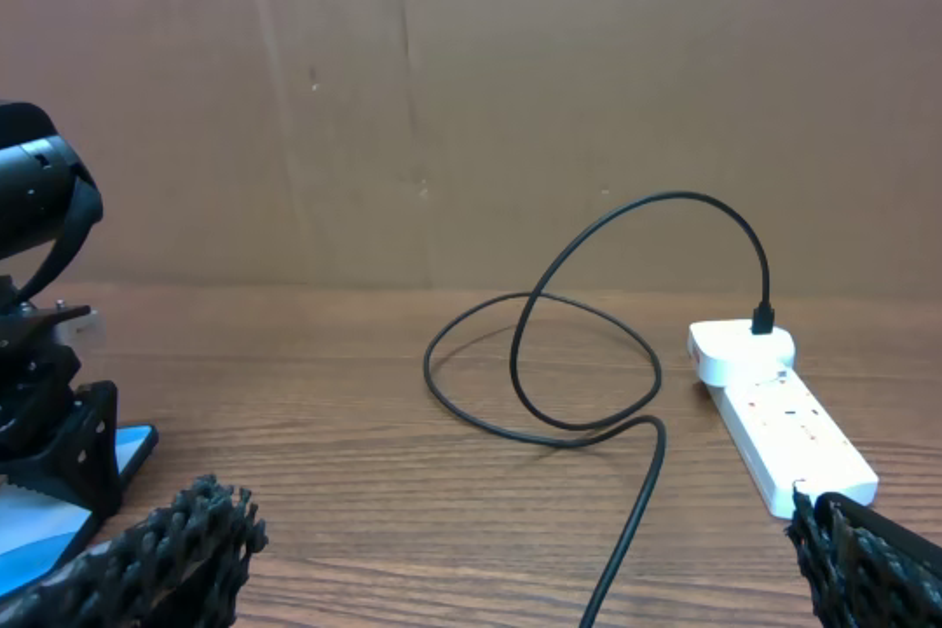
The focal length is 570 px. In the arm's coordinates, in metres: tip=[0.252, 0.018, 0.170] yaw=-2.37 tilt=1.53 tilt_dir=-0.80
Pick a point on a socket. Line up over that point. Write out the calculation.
Socket: at (784, 419)
Going straight down, the gripper lands: below the picture
Error right in the picture ≈ 0.159 m
Error up in the picture ≈ 0.229 m
Picture right, in the arm's axes = (cos(yaw), sin(yaw)) = (cos(-2.37), sin(-2.37)) = (-0.717, -0.697)
Picture up, in the arm's axes = (-sin(yaw), cos(yaw)) = (0.697, -0.717)
Move = error right × picture right + error up × picture up = 0.159 × (-0.717, -0.697) + 0.229 × (0.697, -0.717) = (0.046, -0.275) m
Target = tip + move = (0.252, 0.018) + (0.046, -0.275) = (0.298, -0.257) m
Distance to move = √(0.046² + (-0.275)²) = 0.279 m
Lined up to begin with (within 0.02 m)? 0.279 ≥ 0.02, so no
